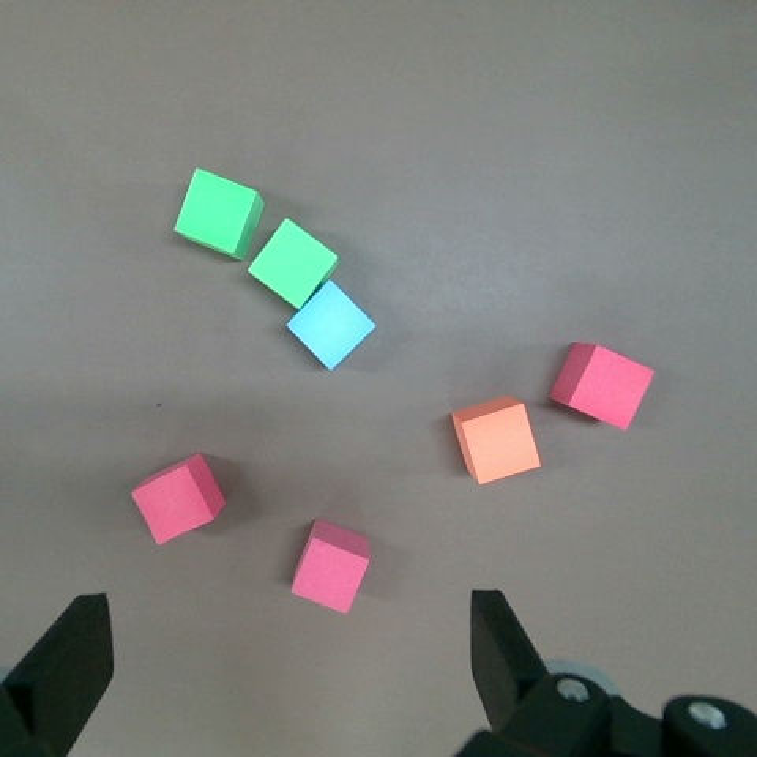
Operator: For this image, determine the depth of the red blocks.
A) 579 millimetres
B) 285 millimetres
Robot: A) 579 millimetres
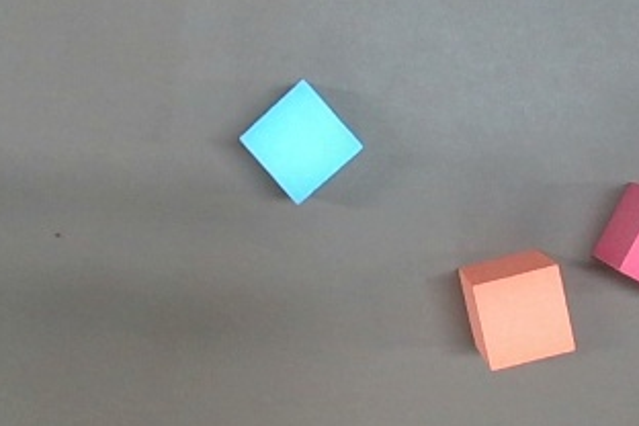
Operator: For this image, determine the depth of the blue cube.
A) 528 millimetres
B) 998 millimetres
C) 1886 millimetres
Robot: A) 528 millimetres
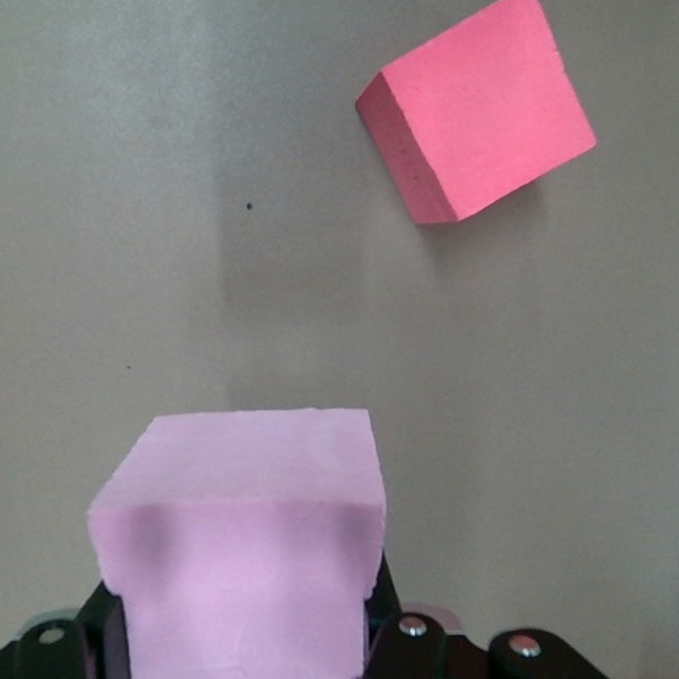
Operator: For this image, determine the depth of the red cube.
A) 214 millimetres
B) 471 millimetres
Robot: A) 214 millimetres
